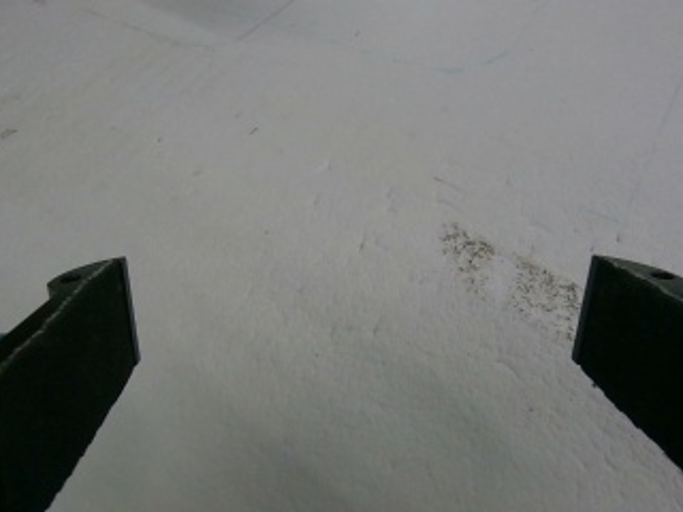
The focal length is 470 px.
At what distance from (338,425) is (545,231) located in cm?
9.8

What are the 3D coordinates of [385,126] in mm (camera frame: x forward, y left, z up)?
(203, -18, 56)

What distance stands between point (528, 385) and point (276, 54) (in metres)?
0.20

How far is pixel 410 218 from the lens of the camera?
17.3 centimetres

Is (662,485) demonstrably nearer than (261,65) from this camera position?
Yes

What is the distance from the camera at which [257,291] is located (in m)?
0.16

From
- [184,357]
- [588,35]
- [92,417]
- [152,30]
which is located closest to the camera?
[92,417]

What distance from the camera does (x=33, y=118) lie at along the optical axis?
0.22m

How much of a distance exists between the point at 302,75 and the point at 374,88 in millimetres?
38

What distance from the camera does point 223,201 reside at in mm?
183

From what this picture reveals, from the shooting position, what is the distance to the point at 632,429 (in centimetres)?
12.9

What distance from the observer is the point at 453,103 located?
208mm

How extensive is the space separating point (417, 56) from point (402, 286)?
0.432 ft

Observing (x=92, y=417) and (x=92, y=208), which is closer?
(x=92, y=417)

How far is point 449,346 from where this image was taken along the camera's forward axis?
0.14 m

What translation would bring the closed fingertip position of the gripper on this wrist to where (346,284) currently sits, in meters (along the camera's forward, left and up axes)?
(0.045, -0.002, -0.003)

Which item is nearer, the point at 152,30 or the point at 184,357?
the point at 184,357

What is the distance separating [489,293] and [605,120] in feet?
0.33

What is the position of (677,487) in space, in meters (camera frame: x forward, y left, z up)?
(0.121, -0.083, -0.057)

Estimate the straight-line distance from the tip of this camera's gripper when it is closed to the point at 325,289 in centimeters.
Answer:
4.6

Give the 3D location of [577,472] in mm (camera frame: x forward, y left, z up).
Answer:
(123, -60, -55)

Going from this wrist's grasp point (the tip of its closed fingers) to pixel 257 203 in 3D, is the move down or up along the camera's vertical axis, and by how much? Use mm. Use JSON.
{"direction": "up", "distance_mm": 27}

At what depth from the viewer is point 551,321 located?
148 millimetres

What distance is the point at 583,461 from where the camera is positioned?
12.5 centimetres

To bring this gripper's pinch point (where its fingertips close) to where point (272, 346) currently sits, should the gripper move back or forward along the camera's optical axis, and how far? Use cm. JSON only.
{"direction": "forward", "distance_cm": 3.4}

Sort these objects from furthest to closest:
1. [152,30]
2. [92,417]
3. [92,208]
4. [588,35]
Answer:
[152,30], [588,35], [92,208], [92,417]
